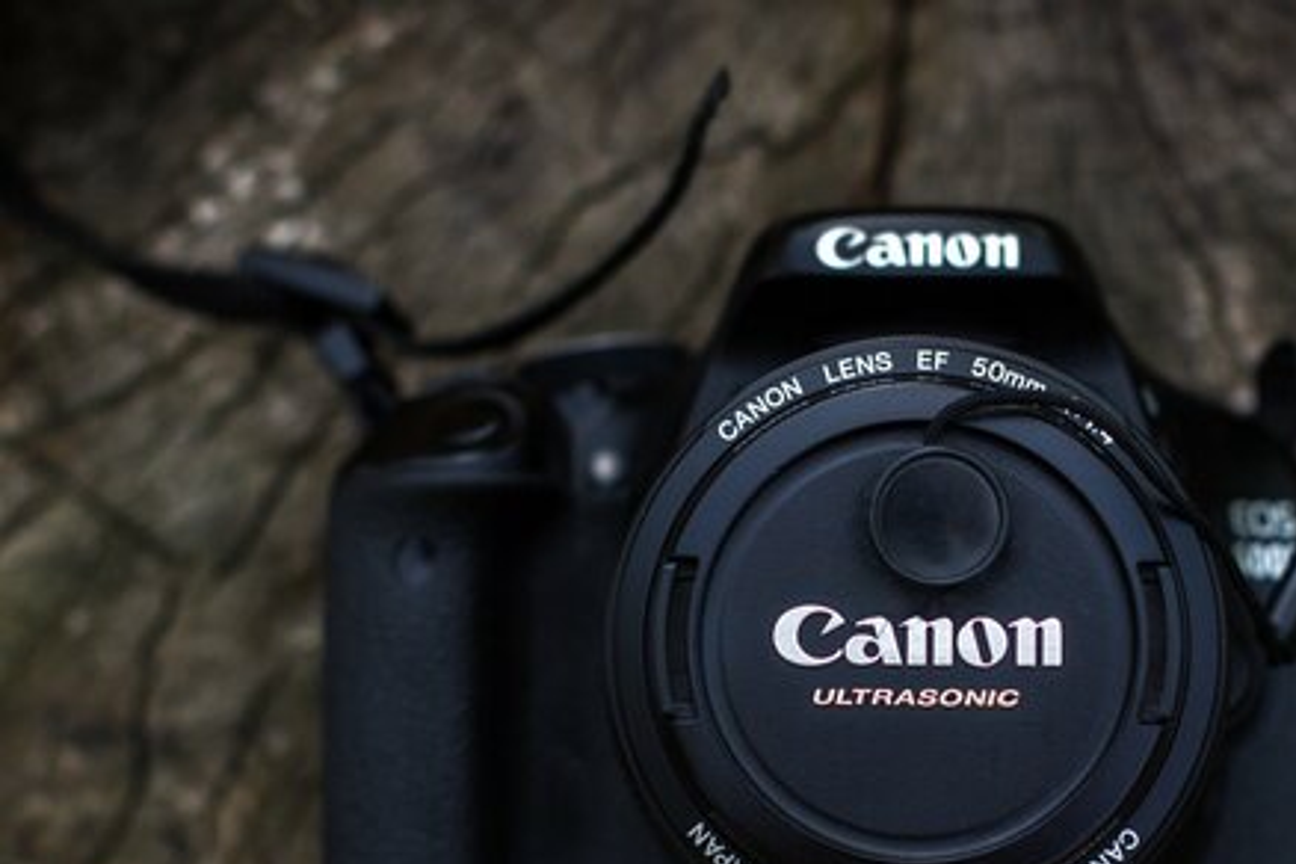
How long would the strap slider at x=324, y=291 be if I held it up to a ruler?
Approximately 2.6 cm
I want to know how far the camera lens at x=915, y=652 is from the camera.
Approximately 35.0 cm
Compute the depth of the camera hand grip in camera coordinates.
Approximately 37.3 cm
I need to know which is nearer the camera, the canon dslr camera or the strap slider at x=324, y=291.
The canon dslr camera
